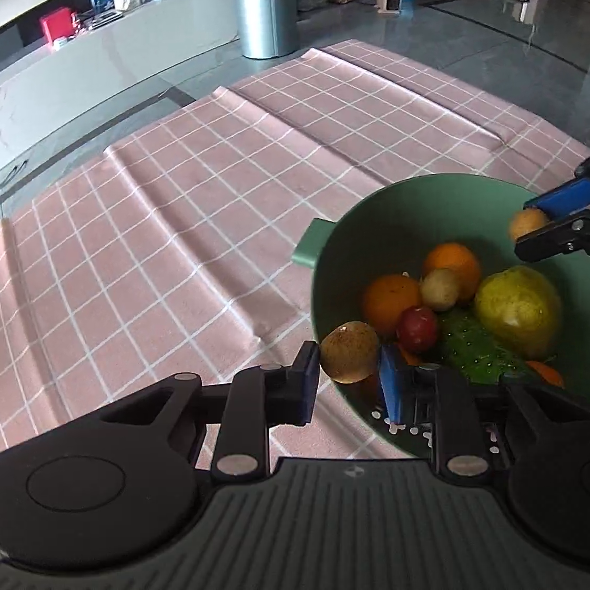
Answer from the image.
### Which way, left or right, should you tell someone standing behind the camera and facing the same way to turn so the large yellow-green fruit located at (516, 304) is straight ahead?
Right.

### Which should a helper touch first if told to work through the objects from right to left in this photo, the large yellow-green fruit located at (516, 304) or the small red tomato located at (417, 329)?
The large yellow-green fruit.

